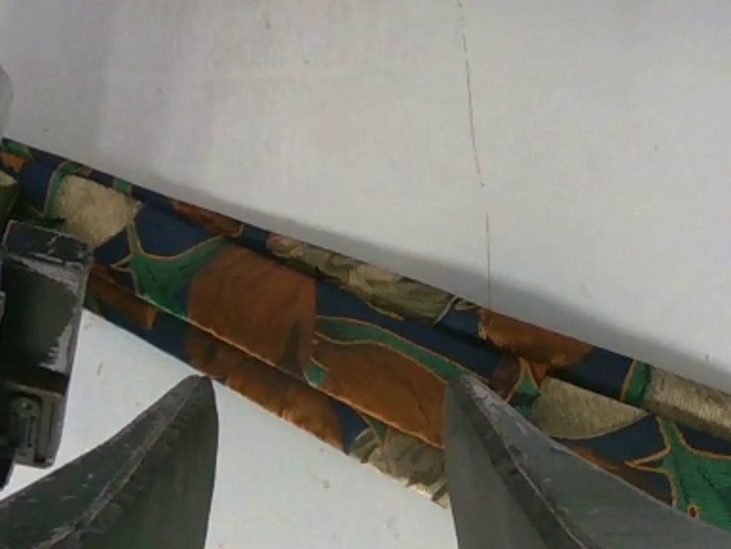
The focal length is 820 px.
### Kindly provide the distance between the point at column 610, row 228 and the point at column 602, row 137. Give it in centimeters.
2.5 centimeters or so.

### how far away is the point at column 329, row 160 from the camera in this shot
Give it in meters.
Roughly 0.265 meters from the viewpoint.

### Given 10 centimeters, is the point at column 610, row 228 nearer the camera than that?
nope

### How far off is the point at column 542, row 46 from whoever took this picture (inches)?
The depth is 9.4 inches.

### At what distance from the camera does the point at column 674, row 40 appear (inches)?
Depth: 8.8 inches.

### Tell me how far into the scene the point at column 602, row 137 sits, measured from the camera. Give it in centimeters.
23.1 centimeters, roughly.

